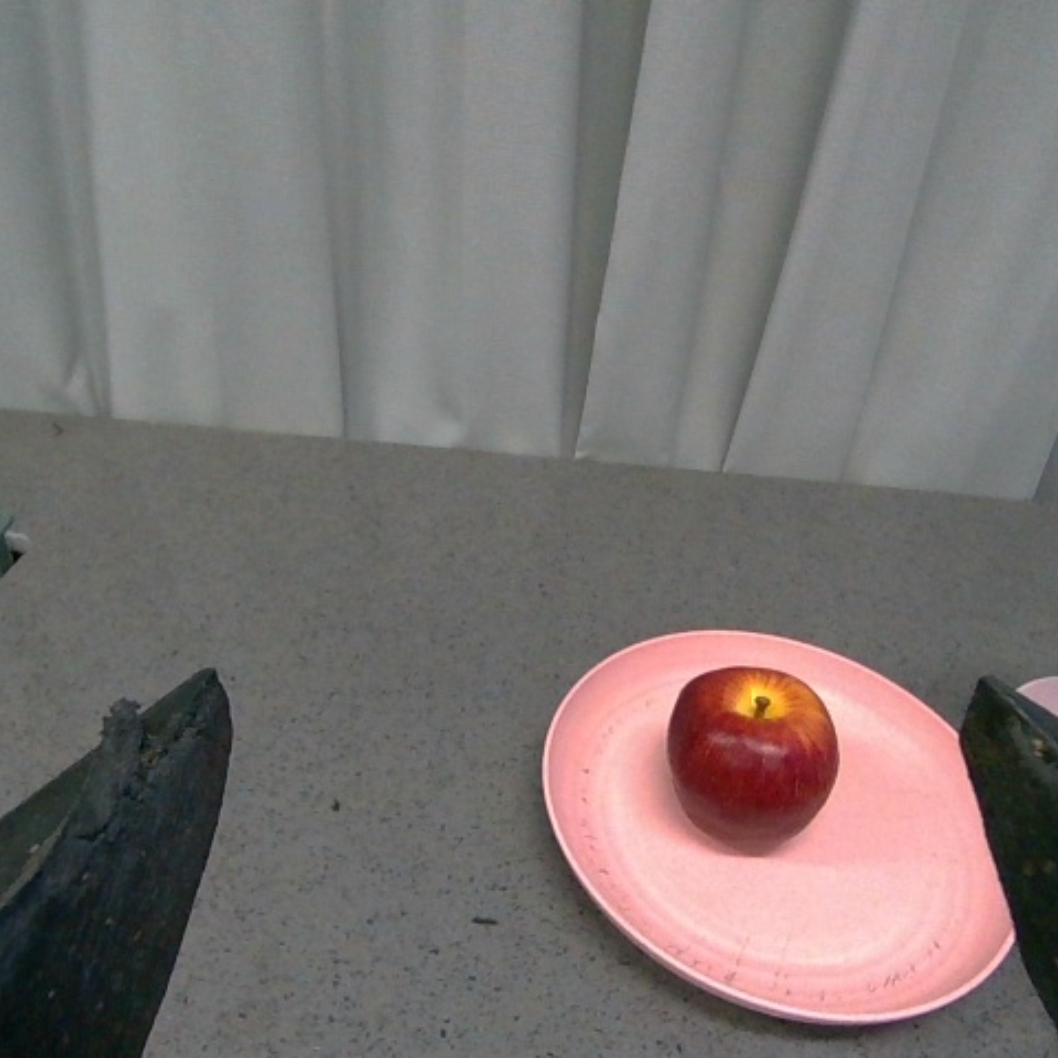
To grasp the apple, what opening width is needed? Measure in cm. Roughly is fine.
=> 7 centimetres.
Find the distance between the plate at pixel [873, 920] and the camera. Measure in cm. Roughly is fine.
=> 39 centimetres.
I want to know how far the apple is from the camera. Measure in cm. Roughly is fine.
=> 39 centimetres.
